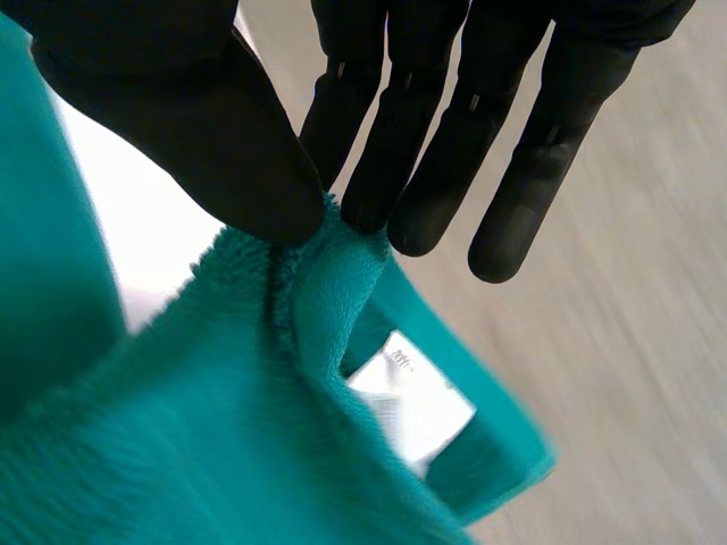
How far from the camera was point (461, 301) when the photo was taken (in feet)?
1.925

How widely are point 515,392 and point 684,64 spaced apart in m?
0.434

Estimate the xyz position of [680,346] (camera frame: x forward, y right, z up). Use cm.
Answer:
(49.9, 36.2, -8.8)

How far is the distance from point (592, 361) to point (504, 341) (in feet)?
0.334

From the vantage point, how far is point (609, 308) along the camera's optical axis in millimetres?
526

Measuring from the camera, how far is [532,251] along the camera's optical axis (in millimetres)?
560

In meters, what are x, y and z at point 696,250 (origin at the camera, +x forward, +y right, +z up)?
(0.499, 0.380, 0.021)

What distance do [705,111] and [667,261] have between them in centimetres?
17.5

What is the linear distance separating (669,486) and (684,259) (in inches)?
10.05

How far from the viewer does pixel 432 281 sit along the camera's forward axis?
1.976 ft

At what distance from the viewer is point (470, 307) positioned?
0.583m

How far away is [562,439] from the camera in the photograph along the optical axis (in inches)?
21.09

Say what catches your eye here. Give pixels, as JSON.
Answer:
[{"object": "white label", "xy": [403, 387]}, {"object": "green towel", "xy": [308, 342]}]

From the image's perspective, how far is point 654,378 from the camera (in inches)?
19.92

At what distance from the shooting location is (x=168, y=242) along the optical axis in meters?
0.321
